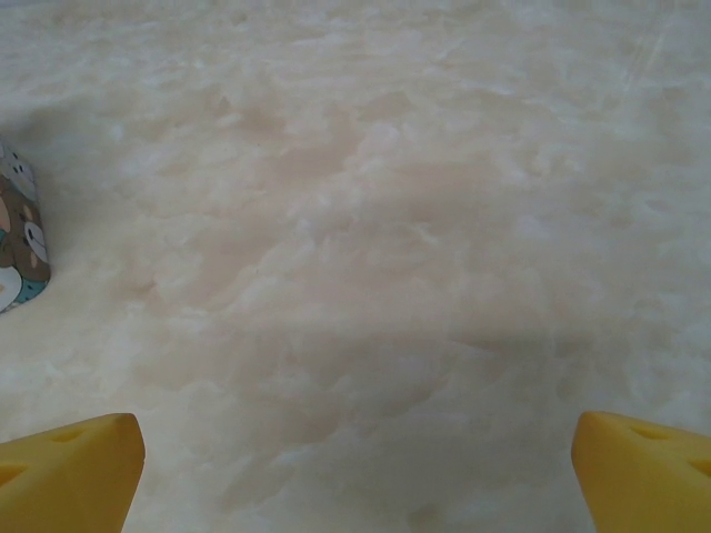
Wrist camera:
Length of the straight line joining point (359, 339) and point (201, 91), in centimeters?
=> About 22.7 cm
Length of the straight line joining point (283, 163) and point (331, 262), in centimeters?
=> About 7.9 cm
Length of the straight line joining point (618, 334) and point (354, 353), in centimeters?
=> About 11.0 cm
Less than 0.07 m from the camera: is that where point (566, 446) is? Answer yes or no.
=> No
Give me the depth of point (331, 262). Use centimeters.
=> About 21.7 cm
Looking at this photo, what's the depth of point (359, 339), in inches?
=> About 7.6 in
